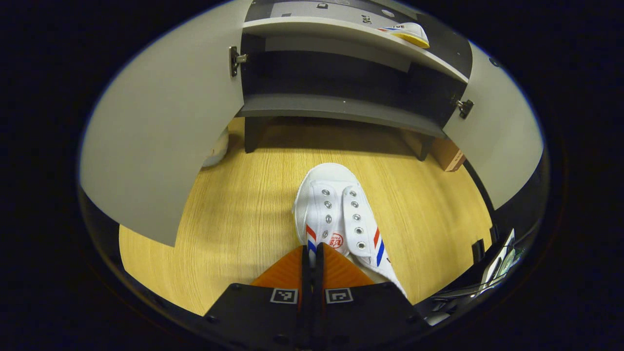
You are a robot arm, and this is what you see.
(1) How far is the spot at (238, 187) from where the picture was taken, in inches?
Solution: 10.6 inches.
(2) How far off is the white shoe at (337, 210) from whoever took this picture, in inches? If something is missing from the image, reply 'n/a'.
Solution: 6.1 inches.
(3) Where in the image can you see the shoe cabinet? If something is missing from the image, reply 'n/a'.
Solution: (341, 110)
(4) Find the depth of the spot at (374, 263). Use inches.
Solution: 4.1 inches.
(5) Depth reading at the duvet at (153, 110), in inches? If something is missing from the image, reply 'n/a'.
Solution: n/a
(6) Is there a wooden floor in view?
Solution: Yes.
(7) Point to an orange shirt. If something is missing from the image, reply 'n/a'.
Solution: n/a
